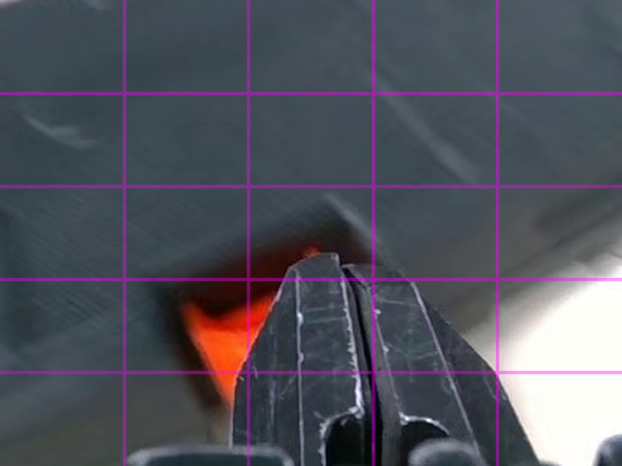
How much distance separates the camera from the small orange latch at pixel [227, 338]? 11 centimetres
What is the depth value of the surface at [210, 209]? 12 centimetres
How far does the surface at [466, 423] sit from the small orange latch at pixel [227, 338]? 6 centimetres
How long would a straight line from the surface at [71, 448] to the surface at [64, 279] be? 3 centimetres
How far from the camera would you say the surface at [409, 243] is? 12 centimetres
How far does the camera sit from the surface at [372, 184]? 13 centimetres
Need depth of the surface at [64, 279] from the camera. 11 centimetres
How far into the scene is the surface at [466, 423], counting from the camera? 6 centimetres
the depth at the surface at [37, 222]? 12 centimetres
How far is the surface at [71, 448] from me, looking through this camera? 11 centimetres
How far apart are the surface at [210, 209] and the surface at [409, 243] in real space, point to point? 4 centimetres
